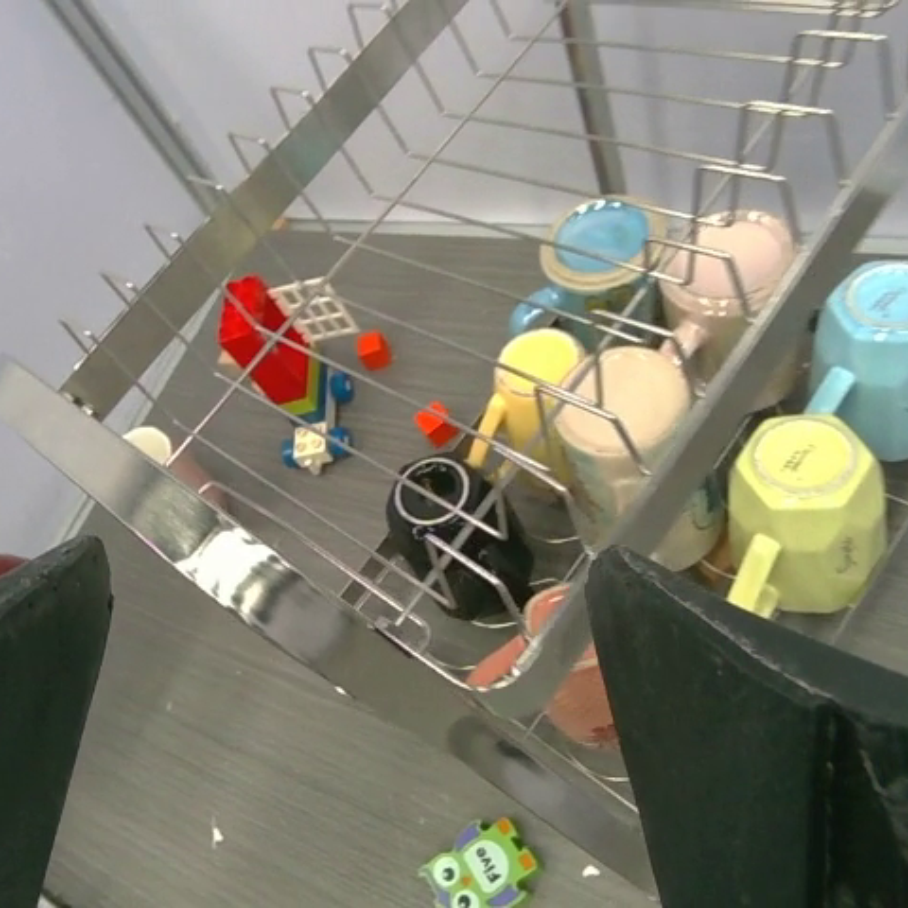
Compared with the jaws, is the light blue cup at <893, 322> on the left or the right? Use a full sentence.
For alignment with the light blue cup at <893, 322>, the direction of travel is right.
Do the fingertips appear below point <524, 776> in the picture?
Nope.
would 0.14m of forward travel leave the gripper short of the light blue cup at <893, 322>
Yep.
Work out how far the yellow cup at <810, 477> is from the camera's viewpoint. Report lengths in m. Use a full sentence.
The photo places the yellow cup at <810, 477> at a depth of 0.417m.
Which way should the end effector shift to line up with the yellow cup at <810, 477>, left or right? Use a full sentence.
With the gripper as reference, the yellow cup at <810, 477> sits to the right.
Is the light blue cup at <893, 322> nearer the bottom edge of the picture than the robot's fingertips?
Nope.
